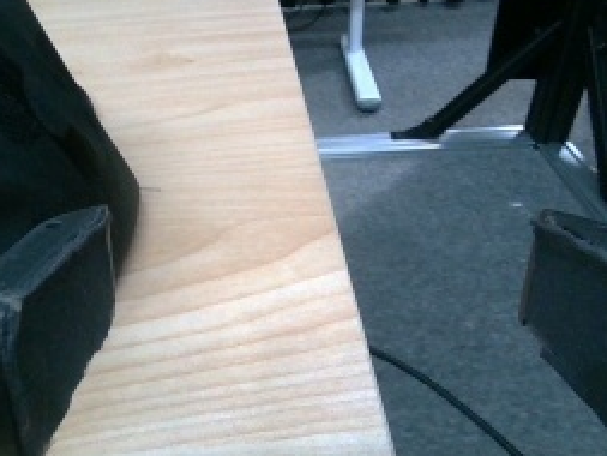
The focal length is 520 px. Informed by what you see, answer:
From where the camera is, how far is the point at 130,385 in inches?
5.69

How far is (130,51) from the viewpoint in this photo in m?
0.330

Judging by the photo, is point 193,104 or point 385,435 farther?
point 193,104

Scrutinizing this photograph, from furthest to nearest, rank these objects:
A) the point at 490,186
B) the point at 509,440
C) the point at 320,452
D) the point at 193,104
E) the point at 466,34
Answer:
the point at 466,34, the point at 490,186, the point at 509,440, the point at 193,104, the point at 320,452

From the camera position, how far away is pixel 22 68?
139 mm

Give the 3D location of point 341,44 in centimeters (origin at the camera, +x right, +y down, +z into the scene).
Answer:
(13.0, -63.7, 180.4)

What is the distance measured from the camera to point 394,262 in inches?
39.83

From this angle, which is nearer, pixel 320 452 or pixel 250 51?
pixel 320 452

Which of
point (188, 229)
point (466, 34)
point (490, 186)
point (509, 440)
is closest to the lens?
point (188, 229)

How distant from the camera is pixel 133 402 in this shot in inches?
5.54

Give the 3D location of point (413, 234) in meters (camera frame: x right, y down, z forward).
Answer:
(0.220, 0.011, 1.072)

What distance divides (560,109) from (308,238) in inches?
47.96

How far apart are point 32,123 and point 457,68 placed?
1670 mm

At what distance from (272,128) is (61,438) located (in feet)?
0.540

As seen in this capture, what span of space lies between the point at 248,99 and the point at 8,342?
0.230 meters

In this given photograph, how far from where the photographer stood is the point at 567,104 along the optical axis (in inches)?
47.96

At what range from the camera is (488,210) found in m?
1.125

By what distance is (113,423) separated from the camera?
0.446 ft

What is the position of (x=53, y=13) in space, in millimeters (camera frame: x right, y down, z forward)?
(-201, -173, 401)

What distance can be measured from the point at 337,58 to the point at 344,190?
2.336 ft

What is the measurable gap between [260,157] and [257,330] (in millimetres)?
96

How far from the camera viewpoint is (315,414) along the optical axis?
13.9 centimetres

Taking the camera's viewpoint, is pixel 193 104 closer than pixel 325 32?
Yes
